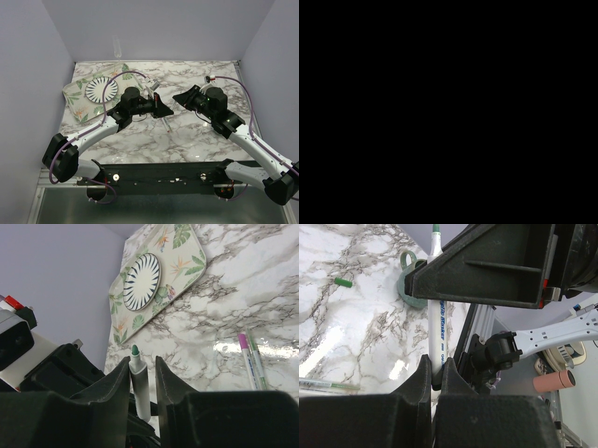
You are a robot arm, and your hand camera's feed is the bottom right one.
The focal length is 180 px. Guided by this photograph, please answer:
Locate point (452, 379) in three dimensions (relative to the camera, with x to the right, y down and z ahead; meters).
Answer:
(0.001, 0.021, 0.095)

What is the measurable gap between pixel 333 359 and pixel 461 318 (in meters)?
0.387

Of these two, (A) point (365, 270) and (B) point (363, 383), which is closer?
(B) point (363, 383)

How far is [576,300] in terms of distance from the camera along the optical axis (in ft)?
2.151

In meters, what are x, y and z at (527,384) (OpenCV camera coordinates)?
(0.304, 0.180, 0.705)

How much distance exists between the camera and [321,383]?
0.925ft

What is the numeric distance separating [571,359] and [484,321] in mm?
513

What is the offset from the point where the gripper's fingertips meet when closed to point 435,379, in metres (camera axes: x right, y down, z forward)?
(-0.001, 0.003, -0.053)

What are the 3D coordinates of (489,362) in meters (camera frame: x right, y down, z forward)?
(0.104, 0.065, 0.485)

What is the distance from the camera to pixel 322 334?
0.316 m

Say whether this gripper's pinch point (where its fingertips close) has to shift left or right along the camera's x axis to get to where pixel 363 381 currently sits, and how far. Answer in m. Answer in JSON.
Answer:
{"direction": "left", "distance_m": 0.151}

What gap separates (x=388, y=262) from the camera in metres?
0.482

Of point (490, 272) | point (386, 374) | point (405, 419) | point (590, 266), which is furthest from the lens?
point (386, 374)

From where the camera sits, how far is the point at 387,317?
0.415 meters

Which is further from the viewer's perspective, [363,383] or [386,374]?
[386,374]

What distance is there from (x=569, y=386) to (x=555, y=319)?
10.26 inches

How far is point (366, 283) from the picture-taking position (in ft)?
1.351

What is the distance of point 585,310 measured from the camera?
0.472 metres

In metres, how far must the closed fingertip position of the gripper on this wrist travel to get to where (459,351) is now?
0.382

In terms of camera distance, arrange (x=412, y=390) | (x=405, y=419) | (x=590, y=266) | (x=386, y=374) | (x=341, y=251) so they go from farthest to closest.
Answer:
(x=341, y=251) → (x=386, y=374) → (x=590, y=266) → (x=412, y=390) → (x=405, y=419)

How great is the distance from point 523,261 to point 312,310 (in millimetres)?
353

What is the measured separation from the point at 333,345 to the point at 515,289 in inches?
12.68

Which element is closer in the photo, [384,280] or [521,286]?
[521,286]

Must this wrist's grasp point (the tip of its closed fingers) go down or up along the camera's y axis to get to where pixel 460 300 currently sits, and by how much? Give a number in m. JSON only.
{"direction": "up", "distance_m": 0.042}

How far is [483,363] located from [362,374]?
0.299m

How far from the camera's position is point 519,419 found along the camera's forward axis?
31 mm

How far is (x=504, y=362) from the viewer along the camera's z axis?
0.444m
